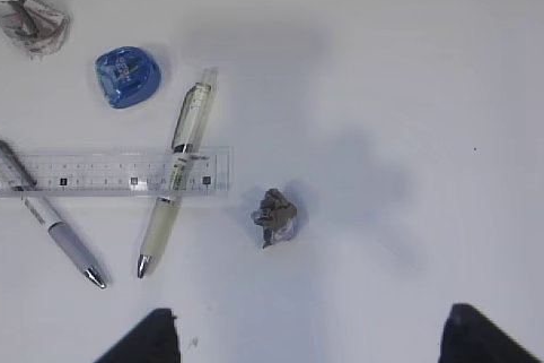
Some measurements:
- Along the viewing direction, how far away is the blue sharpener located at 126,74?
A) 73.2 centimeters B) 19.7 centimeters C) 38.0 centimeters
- C)
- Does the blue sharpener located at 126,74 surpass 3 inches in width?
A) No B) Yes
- A)
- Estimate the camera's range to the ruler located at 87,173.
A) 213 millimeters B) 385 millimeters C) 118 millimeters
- B)
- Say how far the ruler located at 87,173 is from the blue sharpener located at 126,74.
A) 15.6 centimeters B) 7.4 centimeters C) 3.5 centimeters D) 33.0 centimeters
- B)
